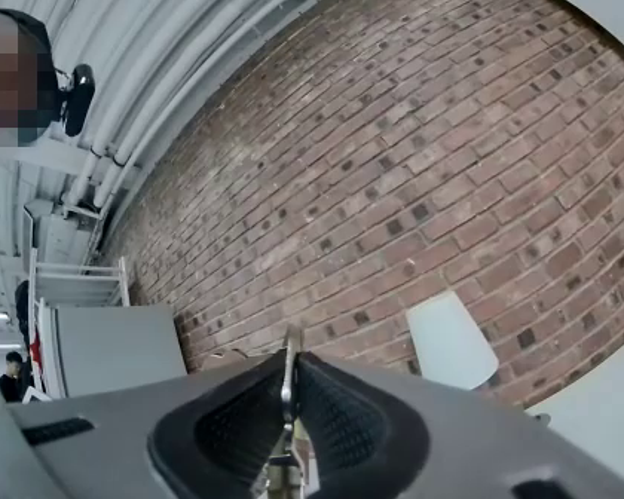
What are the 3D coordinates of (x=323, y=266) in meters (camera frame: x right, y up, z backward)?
(0.034, -0.052, -0.679)

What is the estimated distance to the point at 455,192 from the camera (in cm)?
52.8

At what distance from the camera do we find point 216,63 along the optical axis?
3.268 ft

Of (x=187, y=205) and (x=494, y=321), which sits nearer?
(x=494, y=321)

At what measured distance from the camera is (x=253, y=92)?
3.027 feet

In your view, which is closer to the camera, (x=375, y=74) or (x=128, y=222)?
(x=375, y=74)

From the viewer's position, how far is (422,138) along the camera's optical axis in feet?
1.880

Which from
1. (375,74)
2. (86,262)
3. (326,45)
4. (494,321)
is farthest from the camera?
(86,262)

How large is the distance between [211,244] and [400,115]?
2.855ft

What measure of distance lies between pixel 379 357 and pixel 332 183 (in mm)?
529

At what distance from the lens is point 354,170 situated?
2.170 feet

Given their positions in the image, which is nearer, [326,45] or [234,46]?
[326,45]

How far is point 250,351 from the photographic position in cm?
77.3

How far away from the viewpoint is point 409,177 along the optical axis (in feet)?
1.920

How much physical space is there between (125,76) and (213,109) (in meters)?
0.747

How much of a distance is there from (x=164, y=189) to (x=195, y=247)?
568 mm

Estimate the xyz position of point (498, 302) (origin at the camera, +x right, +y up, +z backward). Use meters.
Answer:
(0.451, -0.128, -0.459)

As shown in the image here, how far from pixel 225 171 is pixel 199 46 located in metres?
0.680

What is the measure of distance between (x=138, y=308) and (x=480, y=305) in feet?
3.897

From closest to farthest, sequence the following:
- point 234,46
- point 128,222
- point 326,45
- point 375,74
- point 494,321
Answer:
point 494,321 < point 375,74 < point 326,45 < point 234,46 < point 128,222

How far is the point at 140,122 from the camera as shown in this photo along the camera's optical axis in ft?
3.187

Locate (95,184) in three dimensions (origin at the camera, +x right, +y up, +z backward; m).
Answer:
(-1.639, 0.490, -1.240)

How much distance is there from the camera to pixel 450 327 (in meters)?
0.384
